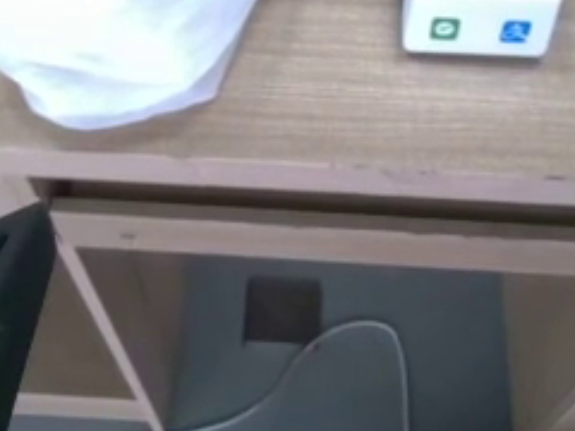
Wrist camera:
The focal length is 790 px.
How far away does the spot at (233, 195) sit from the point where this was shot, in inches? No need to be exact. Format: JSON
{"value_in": 22}
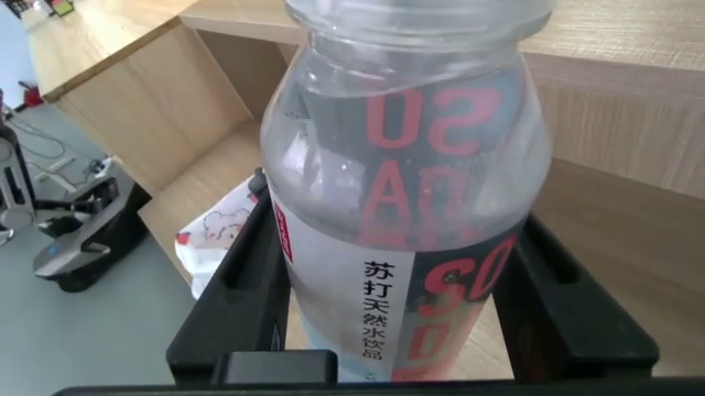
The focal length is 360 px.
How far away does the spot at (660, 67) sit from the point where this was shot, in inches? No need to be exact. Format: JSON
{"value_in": 8}
